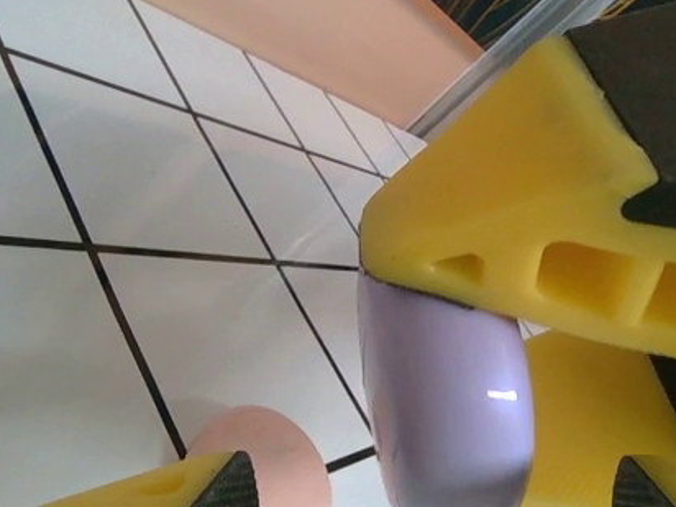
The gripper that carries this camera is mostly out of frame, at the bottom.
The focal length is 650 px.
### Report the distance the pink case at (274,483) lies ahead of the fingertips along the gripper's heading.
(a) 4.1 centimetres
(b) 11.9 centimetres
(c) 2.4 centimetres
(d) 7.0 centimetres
d

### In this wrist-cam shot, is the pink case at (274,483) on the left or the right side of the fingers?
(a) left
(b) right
a

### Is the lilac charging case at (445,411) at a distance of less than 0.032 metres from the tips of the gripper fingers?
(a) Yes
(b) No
a

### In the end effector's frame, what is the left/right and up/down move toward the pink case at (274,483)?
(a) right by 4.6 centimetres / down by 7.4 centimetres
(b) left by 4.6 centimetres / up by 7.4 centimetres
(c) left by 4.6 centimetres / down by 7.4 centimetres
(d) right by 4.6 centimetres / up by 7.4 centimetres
c

